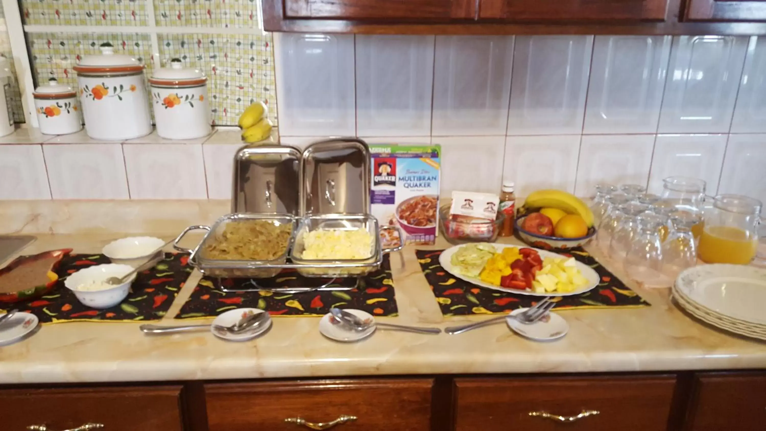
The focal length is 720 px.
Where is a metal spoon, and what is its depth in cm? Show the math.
Position in the image: (230, 329)
Opposite edges: (140, 329), (267, 320)
Span in pixels = sqrt((267 - 140)^2 + (329 - 320)^2) = 127 px
Physical span ≈ 23.8 cm
Distance = focal length * physical span / span in pixels = 720 * 23.8 / 127 = 134.9 cm
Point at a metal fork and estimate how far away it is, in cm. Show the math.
Position in the image: (519, 317)
Opposite edges: (444, 331), (554, 305)
Span in pixels = sqrt((554 - 444)^2 + (331 - 305)^2) = 113 px
Physical span ≈ 21.9 cm
Distance = focal length * physical span / span in pixels = 720 * 21.9 / 113 = 139.5 cm
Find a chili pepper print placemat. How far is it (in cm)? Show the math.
Position in the image: (507, 303)
Opposite edges: (431, 287), (647, 303)
Span in pixels = sqrt((647 - 431)^2 + (303 - 287)^2) = 217 px
Physical span ≈ 44.6 cm
Distance = focal length * physical span / span in pixels = 720 * 44.6 / 217 = 148.0 cm
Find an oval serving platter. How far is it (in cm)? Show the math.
Position in the image: (543, 255)
Opposite edges: (439, 262), (598, 279)
Span in pixels = sqrt((598 - 439)^2 + (279 - 262)^2) = 160 px
Physical span ≈ 35.2 cm
Distance = focal length * physical span / span in pixels = 720 * 35.2 / 160 = 158.4 cm
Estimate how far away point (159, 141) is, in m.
1.762
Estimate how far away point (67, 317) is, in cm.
138.2
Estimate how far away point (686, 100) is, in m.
1.821
